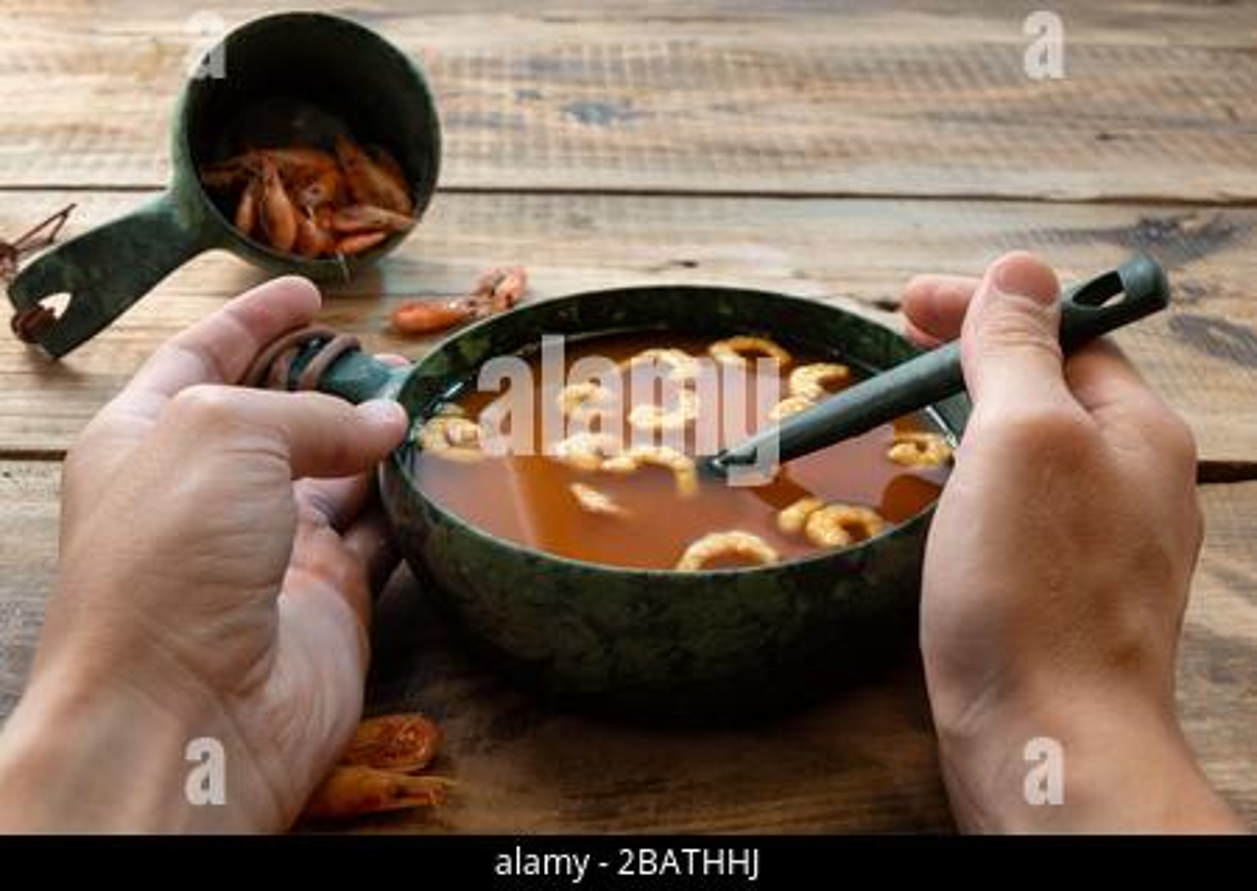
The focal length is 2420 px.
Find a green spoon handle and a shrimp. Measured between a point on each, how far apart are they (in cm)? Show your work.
Green spoon handle: pixel (945, 367), depth ~ 58.9 cm
Shrimp: pixel (372, 791), depth ~ 56.1 cm
Gap in the image plane ~ 16.9 cm
Depth gap = 58.9 - 56.1 = 2.8 cm
Total distance = sqrt(gap in the image plane**2 + depth gap**2) = sqrt(16.9**2 + 2.8**2) = 17.1 cm
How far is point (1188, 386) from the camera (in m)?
0.74
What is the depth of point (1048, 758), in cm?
53.1
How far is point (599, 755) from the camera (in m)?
0.58
